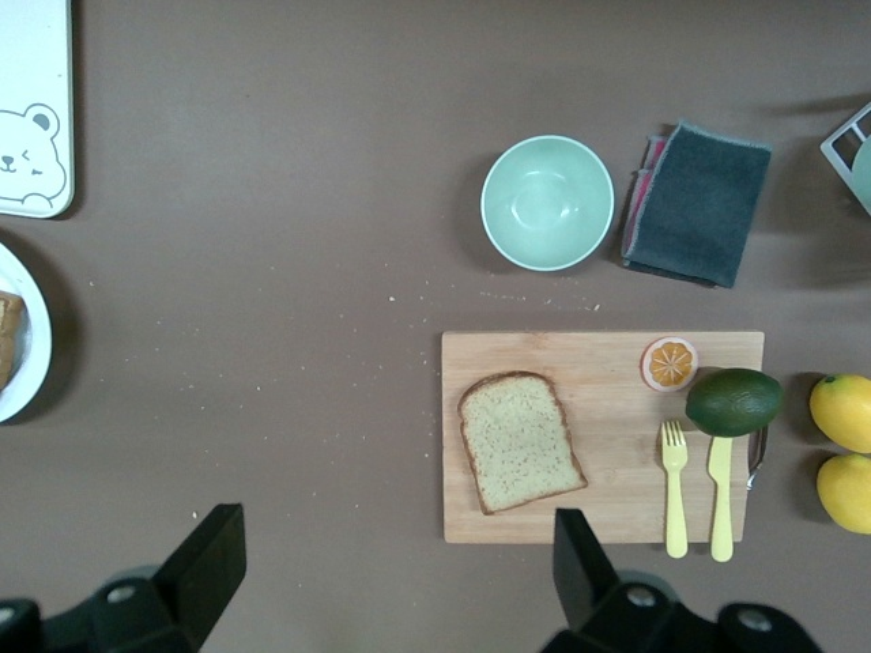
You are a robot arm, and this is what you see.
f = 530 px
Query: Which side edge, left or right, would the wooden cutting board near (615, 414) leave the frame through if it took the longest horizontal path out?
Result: Left
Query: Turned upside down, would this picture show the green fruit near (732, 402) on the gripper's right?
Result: No
